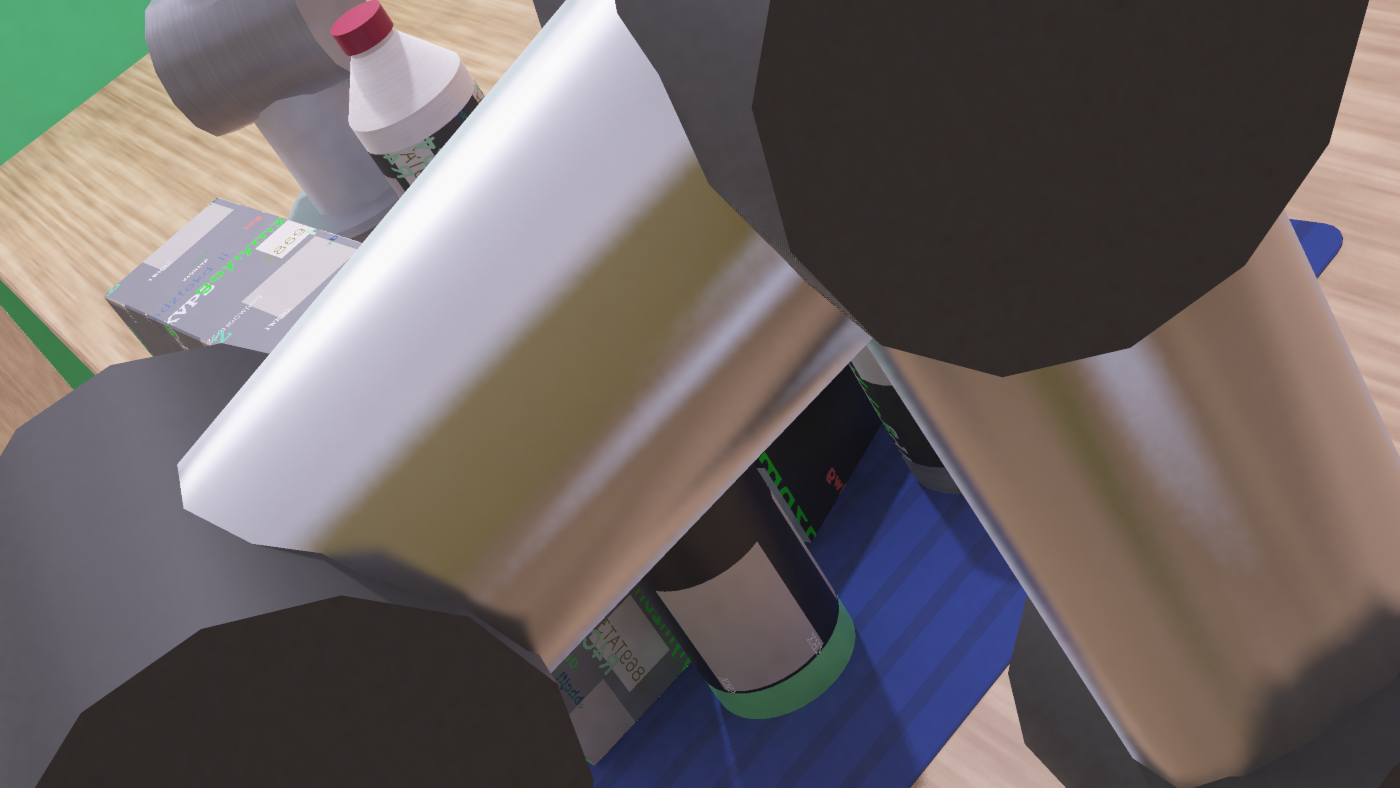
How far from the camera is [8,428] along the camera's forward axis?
10.651ft

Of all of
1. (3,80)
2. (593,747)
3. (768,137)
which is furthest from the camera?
(3,80)

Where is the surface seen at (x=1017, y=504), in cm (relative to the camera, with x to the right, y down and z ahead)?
(5.9, 2.1, 38.3)

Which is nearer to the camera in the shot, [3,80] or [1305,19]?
[1305,19]

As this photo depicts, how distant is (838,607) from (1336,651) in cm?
37.6

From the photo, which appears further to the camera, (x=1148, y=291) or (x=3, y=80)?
(x=3, y=80)

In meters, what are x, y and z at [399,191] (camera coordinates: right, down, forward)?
(-0.160, -0.108, 1.100)

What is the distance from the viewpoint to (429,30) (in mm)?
1448

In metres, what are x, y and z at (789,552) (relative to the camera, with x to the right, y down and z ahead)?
(0.032, 0.057, 0.739)

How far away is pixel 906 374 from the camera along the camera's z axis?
1.224ft

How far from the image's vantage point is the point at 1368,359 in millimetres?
754

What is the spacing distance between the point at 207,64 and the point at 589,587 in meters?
0.83

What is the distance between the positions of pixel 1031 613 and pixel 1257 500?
0.12 meters

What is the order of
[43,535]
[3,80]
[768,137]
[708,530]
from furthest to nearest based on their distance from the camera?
1. [3,80]
2. [708,530]
3. [43,535]
4. [768,137]

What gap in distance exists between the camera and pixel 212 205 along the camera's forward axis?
0.83 metres

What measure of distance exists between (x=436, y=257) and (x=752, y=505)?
38.8 cm

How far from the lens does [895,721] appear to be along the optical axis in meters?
0.73

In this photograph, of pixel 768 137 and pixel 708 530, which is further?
pixel 708 530

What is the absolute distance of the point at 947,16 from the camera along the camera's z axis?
29.1 cm

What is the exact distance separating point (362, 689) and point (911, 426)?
46.3 cm

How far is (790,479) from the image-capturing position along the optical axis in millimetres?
815

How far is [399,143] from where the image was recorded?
3.511ft

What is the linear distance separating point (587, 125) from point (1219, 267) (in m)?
0.10
